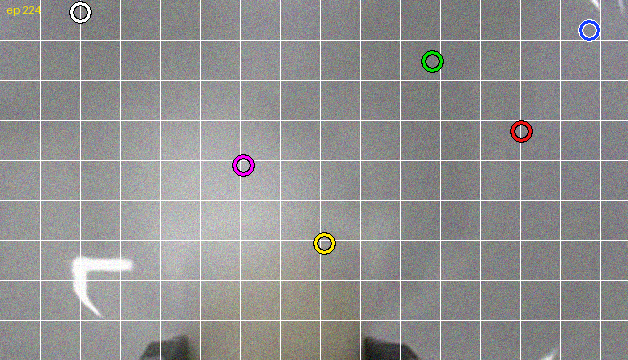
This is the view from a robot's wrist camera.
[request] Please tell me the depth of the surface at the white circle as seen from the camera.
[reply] 21.1 cm.
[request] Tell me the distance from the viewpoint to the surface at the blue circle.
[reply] 24.9 cm.
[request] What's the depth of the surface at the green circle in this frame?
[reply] 24.4 cm.
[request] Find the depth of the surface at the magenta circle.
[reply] 23.0 cm.
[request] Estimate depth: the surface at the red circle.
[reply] 25.2 cm.
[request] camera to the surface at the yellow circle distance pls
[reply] 23.9 cm.
